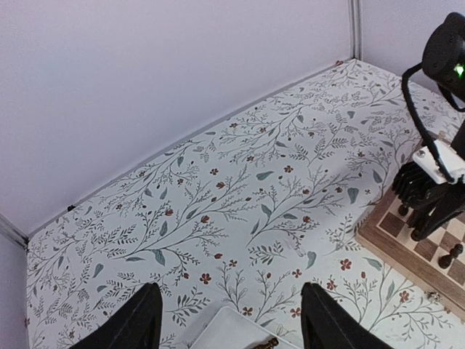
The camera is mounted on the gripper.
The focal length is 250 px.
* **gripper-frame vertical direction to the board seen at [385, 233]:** down
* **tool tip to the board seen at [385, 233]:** 28 cm
